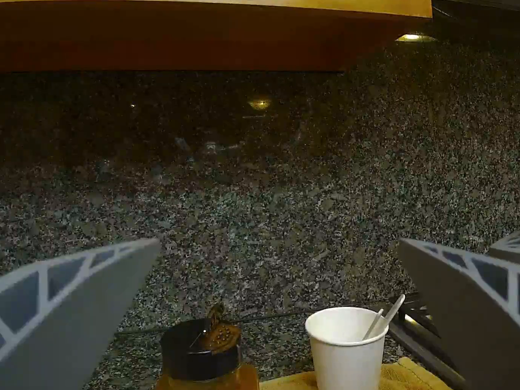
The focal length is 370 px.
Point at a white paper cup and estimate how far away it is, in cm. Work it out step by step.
Position in the image: (346, 367)
Edge pixels: (313, 363), (381, 373)
Size in pixels = √((381 − 313)² + (373 − 363)²) = 69 px
Actual size ≈ 6.9 cm
Distance = focal length × actual size / size in pixels = 370 × 6.9 / 69 = 37.0 cm
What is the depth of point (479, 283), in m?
0.077
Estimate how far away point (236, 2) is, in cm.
39.1
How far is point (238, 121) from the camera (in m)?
0.664
